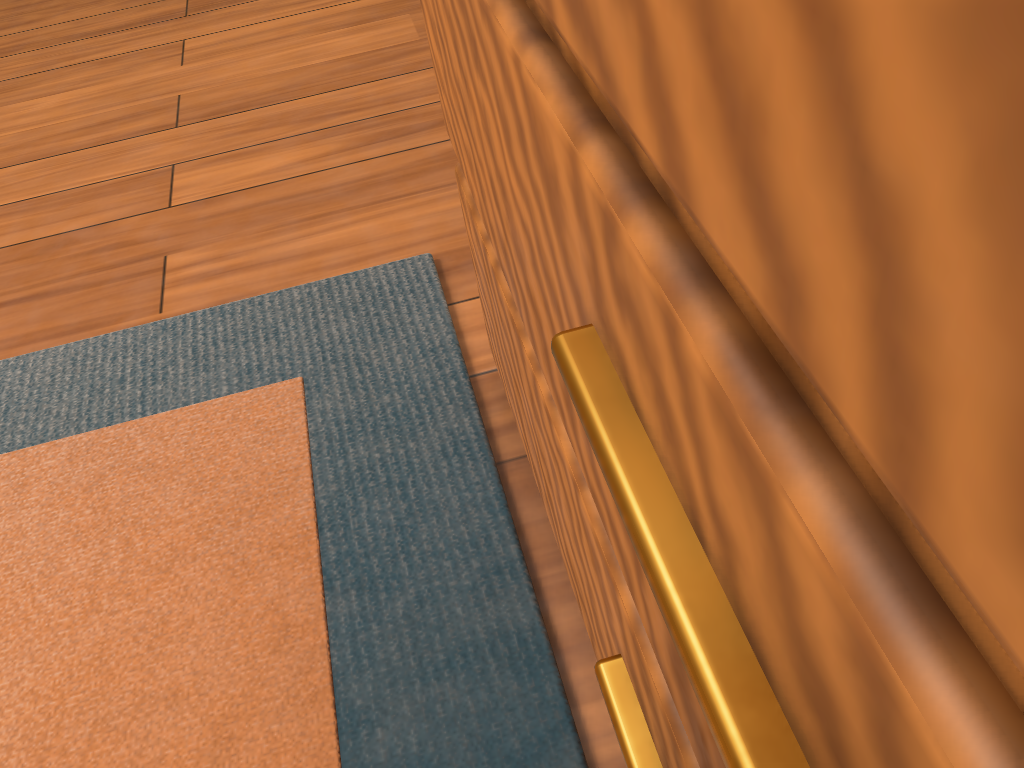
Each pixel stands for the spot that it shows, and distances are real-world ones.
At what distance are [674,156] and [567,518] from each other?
0.421 metres

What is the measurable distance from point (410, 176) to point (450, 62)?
72.9 cm

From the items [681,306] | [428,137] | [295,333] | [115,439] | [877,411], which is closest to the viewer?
[877,411]

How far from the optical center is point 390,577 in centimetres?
76.2

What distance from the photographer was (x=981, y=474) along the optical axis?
103 mm

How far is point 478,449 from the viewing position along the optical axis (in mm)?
854

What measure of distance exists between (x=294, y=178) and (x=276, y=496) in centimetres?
63.2

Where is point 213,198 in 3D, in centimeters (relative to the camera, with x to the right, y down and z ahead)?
(-44.2, -27.4, 129.8)

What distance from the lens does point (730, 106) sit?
146mm

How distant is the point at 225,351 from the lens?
1.012 metres

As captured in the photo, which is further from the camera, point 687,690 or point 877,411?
point 687,690

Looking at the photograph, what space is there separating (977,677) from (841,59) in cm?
9.6

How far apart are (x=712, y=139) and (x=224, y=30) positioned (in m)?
1.848

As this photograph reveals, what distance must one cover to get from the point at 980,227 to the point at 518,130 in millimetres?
291

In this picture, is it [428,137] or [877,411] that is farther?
[428,137]

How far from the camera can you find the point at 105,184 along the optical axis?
4.502ft

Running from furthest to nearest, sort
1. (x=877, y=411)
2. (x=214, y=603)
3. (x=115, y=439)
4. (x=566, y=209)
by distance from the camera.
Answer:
(x=115, y=439) → (x=214, y=603) → (x=566, y=209) → (x=877, y=411)

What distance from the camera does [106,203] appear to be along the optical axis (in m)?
1.329

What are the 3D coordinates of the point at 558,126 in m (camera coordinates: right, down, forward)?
(0.015, -0.085, 0.288)

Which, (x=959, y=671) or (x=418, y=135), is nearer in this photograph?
(x=959, y=671)

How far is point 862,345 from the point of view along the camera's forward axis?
0.123 metres

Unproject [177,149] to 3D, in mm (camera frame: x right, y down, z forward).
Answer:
(-543, -381, 1424)

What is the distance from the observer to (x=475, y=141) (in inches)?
20.96
